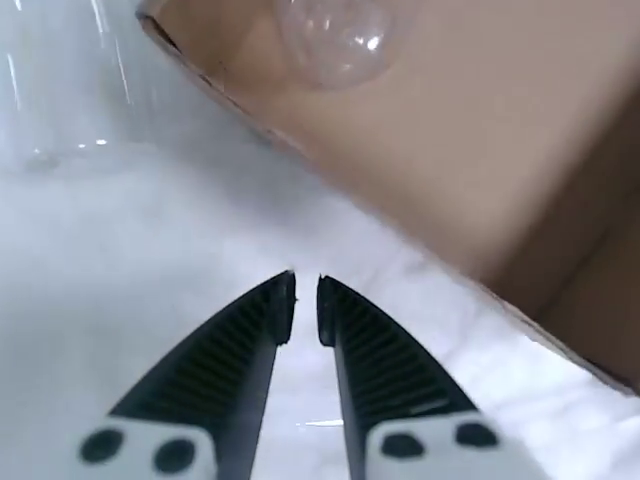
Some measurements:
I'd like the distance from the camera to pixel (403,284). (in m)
Depth: 0.165 m.
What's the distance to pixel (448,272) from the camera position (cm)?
Looks like 16.5 cm.
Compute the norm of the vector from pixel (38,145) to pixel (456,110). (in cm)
That's roughly 14.9 cm.
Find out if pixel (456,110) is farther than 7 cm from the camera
Yes
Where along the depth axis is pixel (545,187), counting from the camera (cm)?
About 16.6 cm.
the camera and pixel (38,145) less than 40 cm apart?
Yes
